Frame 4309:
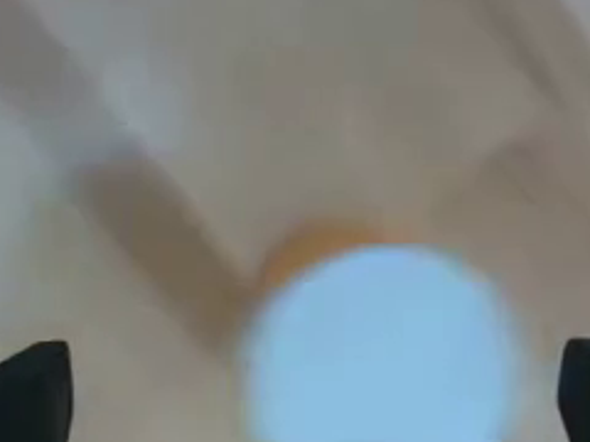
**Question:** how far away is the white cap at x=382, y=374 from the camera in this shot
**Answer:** 13.4 cm

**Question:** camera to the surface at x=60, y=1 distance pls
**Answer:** 18.5 cm

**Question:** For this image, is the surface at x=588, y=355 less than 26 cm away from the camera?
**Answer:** yes

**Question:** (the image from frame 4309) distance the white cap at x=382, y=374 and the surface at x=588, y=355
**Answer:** 3.8 cm

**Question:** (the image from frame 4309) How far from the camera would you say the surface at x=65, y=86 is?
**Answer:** 18.7 cm

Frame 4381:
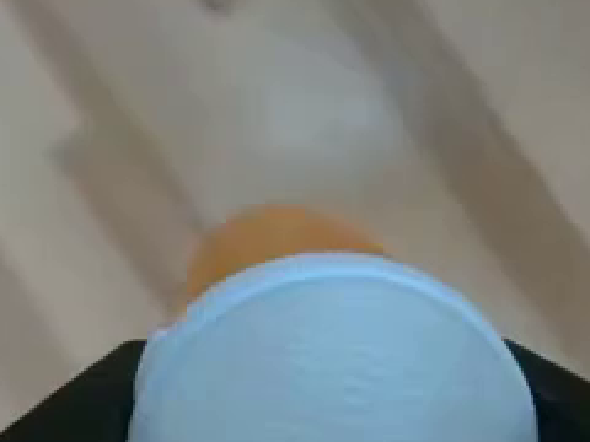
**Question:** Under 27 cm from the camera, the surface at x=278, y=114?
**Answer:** yes

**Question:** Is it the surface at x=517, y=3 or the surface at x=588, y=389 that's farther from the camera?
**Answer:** the surface at x=517, y=3

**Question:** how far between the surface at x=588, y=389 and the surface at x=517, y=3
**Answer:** 11.8 cm

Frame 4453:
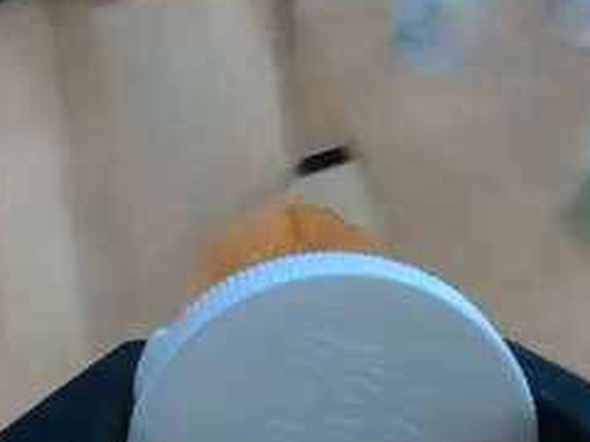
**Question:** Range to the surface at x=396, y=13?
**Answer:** 32.0 cm

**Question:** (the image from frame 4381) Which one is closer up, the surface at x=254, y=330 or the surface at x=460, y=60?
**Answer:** the surface at x=254, y=330

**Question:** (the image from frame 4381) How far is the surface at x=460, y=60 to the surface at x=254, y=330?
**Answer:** 12.6 cm

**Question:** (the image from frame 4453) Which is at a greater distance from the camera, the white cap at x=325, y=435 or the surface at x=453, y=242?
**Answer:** the surface at x=453, y=242

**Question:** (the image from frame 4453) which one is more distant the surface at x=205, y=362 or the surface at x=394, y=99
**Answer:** the surface at x=394, y=99

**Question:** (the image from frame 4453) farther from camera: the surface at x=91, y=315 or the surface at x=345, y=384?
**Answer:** the surface at x=91, y=315

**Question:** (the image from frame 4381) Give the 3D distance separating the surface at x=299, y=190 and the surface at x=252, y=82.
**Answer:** 3.0 cm

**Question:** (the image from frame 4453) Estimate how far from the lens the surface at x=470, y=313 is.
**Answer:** 8.4 cm

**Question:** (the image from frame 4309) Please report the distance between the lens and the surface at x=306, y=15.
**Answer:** 18.9 cm

